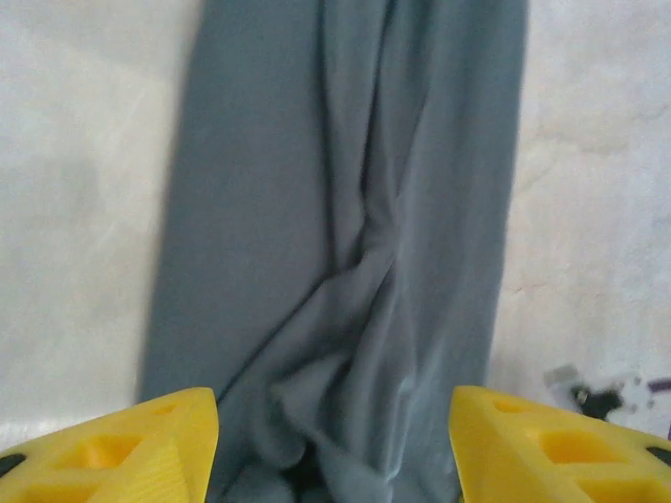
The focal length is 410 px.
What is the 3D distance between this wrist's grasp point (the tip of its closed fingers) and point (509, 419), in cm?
3.7

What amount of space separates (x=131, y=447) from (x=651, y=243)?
0.555m

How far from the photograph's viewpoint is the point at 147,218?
6.56 inches

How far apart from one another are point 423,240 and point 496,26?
0.152 m

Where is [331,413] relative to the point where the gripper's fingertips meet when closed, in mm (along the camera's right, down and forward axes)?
(0, 46, 115)

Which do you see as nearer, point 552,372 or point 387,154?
point 387,154

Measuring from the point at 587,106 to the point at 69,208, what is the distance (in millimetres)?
385

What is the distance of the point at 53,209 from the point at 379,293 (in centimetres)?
14.7

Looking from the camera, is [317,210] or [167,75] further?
[317,210]

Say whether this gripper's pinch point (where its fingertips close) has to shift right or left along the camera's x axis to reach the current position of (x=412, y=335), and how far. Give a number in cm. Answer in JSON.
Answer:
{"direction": "right", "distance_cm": 4.6}

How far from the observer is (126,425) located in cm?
7.2

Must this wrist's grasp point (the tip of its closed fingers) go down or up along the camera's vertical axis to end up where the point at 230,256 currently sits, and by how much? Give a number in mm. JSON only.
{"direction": "up", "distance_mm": 34}

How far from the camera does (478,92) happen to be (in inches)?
10.51

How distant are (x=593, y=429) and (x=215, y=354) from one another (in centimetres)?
15.6

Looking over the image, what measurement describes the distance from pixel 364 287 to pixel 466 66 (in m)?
0.158

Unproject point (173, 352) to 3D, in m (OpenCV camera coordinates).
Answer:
(-0.068, 0.043, 0.179)

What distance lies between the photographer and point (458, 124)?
26.1 centimetres

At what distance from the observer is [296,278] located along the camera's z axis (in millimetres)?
207

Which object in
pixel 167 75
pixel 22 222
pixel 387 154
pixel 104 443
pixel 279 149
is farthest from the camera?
pixel 387 154

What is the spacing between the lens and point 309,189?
0.677 ft

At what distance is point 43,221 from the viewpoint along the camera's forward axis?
0.148 meters

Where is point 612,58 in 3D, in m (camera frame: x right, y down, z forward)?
(0.249, -0.171, 0.358)

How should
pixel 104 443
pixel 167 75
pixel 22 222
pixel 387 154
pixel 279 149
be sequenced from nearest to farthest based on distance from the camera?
pixel 104 443, pixel 22 222, pixel 167 75, pixel 279 149, pixel 387 154

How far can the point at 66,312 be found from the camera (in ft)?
0.508

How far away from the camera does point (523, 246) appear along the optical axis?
12.54 inches

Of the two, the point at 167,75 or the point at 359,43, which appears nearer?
the point at 167,75

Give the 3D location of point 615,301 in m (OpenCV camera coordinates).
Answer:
(0.299, 0.050, 0.425)
